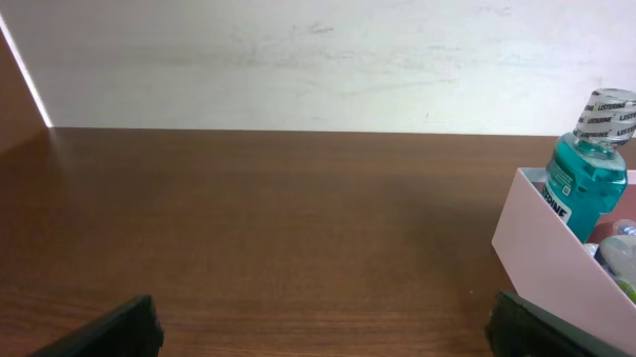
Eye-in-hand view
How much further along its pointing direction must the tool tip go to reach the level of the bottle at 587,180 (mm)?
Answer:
147mm
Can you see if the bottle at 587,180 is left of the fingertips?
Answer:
No
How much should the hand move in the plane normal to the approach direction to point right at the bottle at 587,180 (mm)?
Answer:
Right: 183mm; down: 26mm
